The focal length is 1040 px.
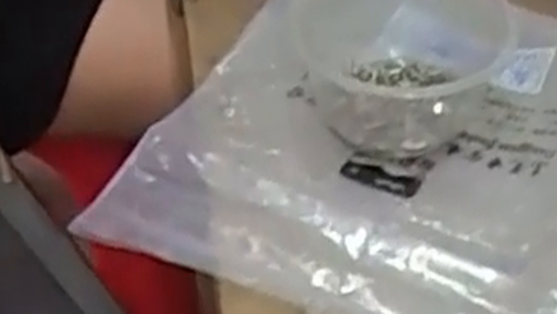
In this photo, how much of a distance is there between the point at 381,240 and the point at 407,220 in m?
0.019

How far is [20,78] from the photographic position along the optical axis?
0.901 meters

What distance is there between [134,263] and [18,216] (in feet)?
1.192

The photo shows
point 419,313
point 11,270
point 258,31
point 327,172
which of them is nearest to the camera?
point 419,313

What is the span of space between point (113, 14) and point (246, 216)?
339 millimetres

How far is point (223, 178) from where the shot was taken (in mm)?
524

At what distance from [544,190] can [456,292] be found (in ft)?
0.260

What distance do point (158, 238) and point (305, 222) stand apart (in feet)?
0.230

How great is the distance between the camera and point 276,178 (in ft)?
1.715

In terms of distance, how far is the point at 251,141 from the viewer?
0.543 meters

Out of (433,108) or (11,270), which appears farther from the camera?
(11,270)

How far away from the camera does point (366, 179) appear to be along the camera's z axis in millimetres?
521

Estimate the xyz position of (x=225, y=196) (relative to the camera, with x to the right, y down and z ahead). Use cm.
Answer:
(-2.6, 2.0, 52.0)

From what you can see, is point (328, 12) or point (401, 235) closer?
point (401, 235)

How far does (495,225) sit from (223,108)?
0.157m

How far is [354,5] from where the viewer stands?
0.582m

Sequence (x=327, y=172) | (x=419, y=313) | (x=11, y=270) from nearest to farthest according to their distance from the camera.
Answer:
1. (x=419, y=313)
2. (x=327, y=172)
3. (x=11, y=270)

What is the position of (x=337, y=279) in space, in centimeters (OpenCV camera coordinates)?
(2.7, 5.7, 47.6)

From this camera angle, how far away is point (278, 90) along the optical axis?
1.863ft

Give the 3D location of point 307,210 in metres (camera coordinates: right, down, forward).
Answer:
(0.014, 0.026, 0.508)

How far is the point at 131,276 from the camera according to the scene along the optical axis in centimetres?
111.6

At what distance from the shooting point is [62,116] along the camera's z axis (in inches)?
35.36

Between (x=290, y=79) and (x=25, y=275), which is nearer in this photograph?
(x=290, y=79)
